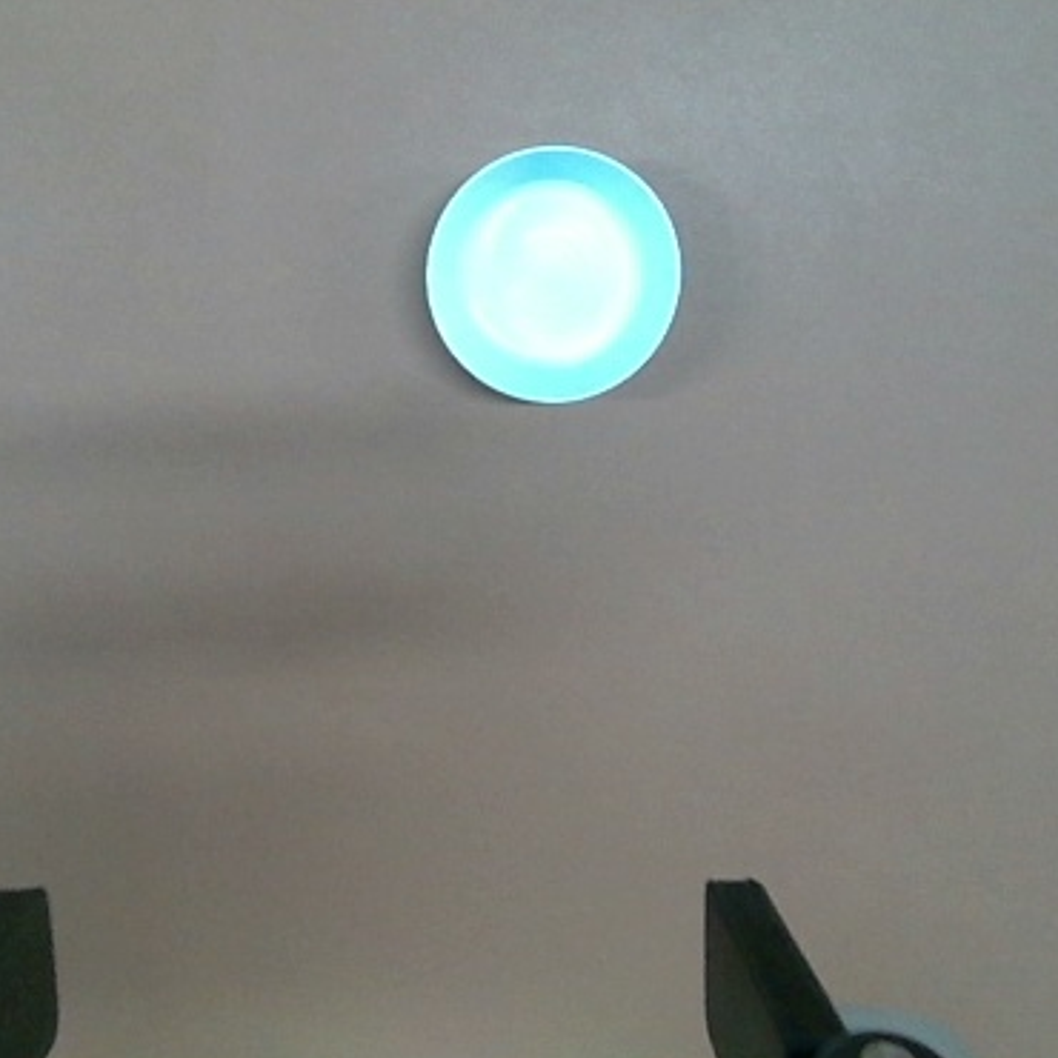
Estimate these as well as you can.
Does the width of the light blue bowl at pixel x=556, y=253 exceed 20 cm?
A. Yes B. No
B

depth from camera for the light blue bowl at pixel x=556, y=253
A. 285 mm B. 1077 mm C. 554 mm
C

